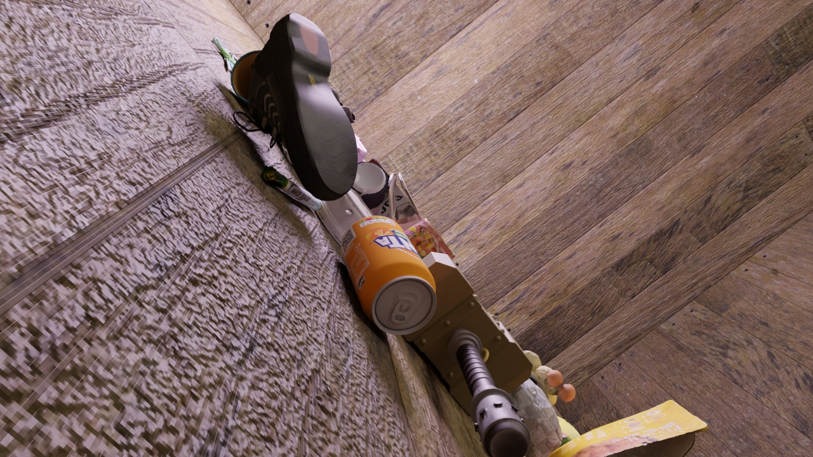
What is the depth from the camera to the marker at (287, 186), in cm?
68.0
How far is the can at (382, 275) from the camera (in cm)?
63.3
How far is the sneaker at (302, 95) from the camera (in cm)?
71.8
